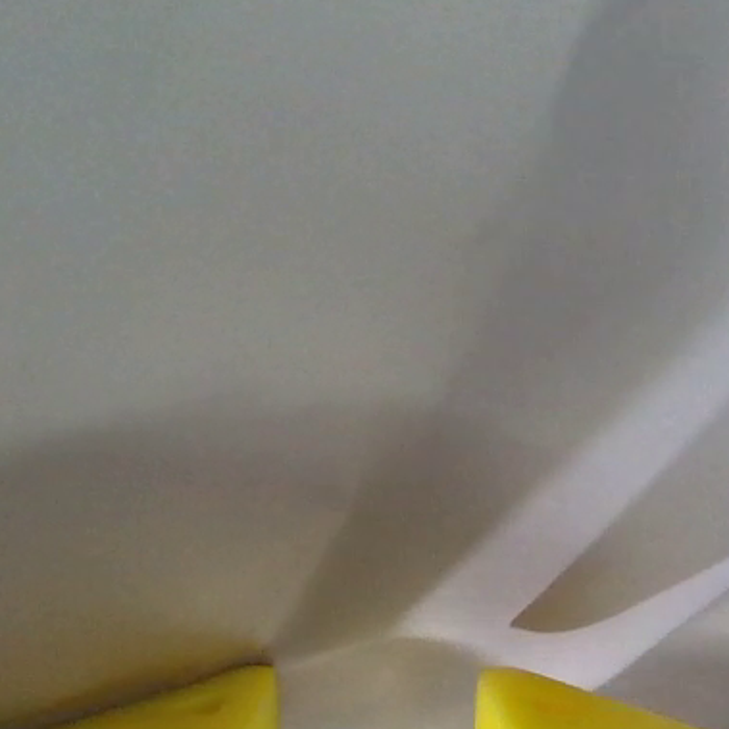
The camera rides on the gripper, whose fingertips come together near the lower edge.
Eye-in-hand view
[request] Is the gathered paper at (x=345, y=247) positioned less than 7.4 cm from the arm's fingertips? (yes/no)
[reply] yes
